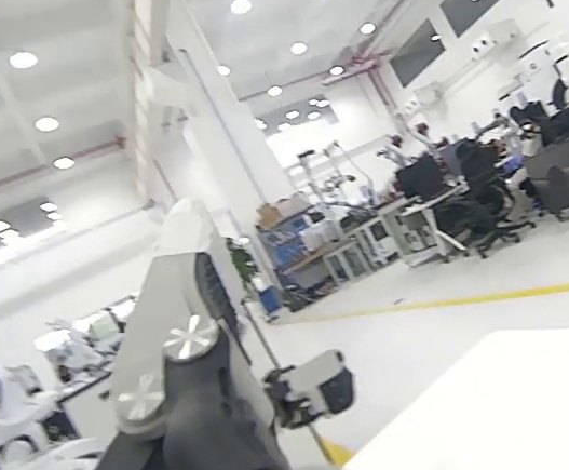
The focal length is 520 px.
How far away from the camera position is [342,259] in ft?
20.00

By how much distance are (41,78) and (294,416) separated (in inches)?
220.52

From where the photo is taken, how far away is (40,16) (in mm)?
4589

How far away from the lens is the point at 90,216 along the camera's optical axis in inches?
269.37

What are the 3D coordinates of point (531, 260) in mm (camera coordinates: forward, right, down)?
(3605, 1826, 216)

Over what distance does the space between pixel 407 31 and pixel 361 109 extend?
112.4 cm

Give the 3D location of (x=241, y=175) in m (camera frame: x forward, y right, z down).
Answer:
(5.368, -0.384, -0.597)

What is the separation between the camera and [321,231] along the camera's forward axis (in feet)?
19.57

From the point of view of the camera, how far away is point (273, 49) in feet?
20.59

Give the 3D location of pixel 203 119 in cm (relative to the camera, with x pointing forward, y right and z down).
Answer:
(535.8, -75.2, -113.9)

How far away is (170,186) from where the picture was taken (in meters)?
6.61

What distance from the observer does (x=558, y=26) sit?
4949 millimetres

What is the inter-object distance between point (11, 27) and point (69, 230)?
270.3cm

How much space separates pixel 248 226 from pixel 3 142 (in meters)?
2.71

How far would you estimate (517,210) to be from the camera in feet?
15.23

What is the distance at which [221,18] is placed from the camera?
557.0cm

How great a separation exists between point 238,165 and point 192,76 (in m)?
0.97
